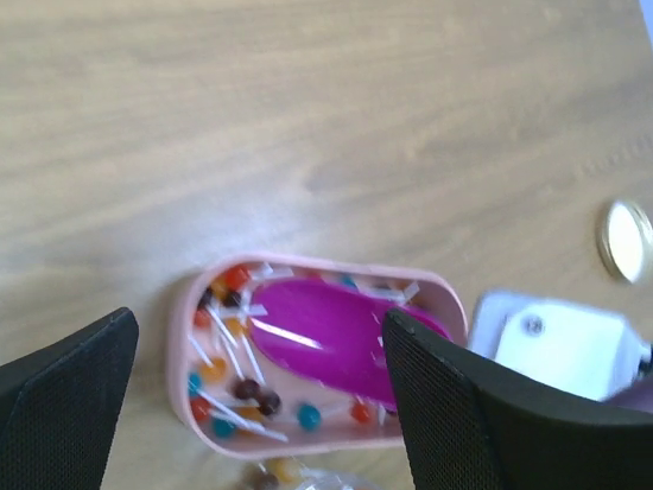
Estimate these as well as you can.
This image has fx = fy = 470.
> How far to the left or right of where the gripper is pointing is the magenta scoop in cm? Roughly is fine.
right by 3 cm
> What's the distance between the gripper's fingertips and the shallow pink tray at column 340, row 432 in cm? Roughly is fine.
approximately 18 cm
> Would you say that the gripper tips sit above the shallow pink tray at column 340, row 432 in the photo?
yes
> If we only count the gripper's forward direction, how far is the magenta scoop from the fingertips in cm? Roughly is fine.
approximately 6 cm
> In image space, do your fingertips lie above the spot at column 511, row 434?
yes
